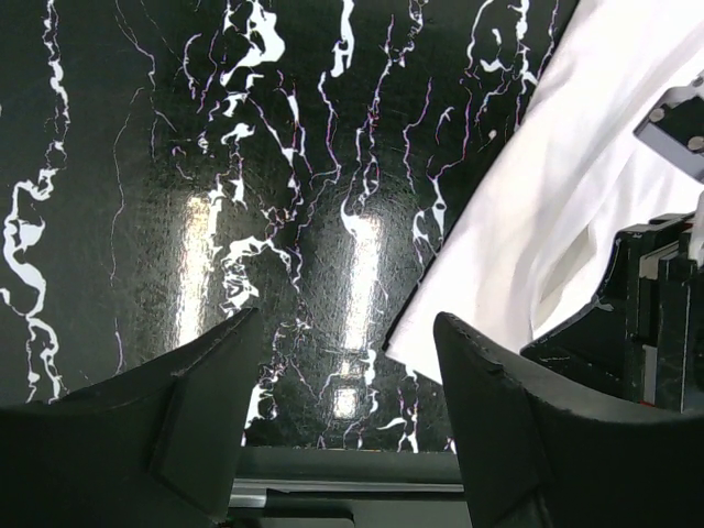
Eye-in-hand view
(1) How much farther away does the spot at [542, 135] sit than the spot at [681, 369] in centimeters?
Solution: The spot at [542, 135] is 14.0 centimeters farther back.
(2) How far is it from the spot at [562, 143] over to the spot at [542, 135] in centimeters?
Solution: My estimate is 1.8 centimeters.
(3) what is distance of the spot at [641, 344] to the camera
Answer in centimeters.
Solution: About 18.9 centimeters.
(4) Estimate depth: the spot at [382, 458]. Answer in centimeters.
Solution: Looks like 34.6 centimeters.
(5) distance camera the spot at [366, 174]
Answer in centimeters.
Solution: 30.4 centimeters.
